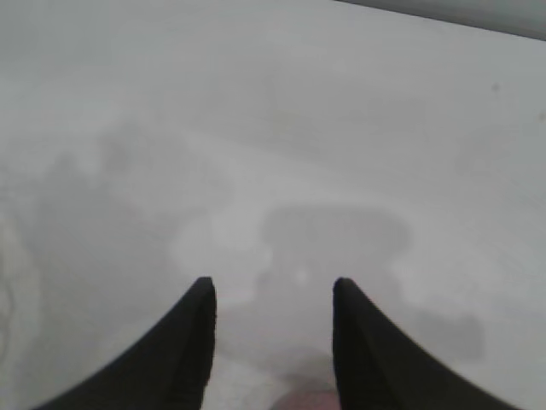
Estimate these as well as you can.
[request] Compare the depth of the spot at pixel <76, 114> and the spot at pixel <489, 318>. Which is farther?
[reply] the spot at pixel <76, 114>
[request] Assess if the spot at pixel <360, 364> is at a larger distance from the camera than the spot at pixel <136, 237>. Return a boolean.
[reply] false
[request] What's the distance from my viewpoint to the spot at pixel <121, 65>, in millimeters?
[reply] 337 millimeters
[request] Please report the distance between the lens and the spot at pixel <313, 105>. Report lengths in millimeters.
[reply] 306 millimeters
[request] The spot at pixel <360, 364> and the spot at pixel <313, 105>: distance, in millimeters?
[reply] 236 millimeters
